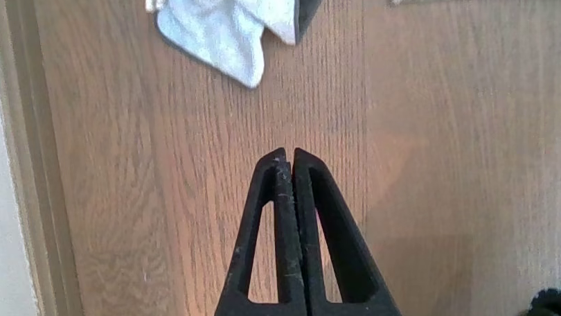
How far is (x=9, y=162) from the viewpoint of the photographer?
45.3 cm

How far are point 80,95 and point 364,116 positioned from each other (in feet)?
1.085

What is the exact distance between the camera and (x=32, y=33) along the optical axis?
0.493 meters

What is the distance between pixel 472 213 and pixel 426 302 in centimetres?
12.5

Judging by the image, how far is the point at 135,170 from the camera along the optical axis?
0.534 metres

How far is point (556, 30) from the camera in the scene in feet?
1.734

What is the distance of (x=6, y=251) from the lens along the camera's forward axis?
438 millimetres

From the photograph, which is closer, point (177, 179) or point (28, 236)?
point (28, 236)

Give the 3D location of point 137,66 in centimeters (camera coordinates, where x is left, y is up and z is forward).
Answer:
(16.5, 10.4, 51.7)

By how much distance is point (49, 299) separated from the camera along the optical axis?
0.490 meters

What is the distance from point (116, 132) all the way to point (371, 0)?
326 millimetres

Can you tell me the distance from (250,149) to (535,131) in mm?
331

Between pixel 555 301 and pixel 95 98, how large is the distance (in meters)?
0.572

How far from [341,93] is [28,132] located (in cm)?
34.7

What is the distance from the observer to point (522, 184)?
1.818 ft

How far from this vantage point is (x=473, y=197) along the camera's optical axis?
1.821 feet

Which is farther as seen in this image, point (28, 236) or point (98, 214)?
point (98, 214)

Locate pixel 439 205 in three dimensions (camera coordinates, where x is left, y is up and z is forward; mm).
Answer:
(-190, -58, 555)

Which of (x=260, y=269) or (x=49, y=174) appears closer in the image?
(x=49, y=174)

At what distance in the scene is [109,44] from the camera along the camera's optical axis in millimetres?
511

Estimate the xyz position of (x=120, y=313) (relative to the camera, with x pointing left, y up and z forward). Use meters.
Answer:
(0.207, -0.201, 0.561)
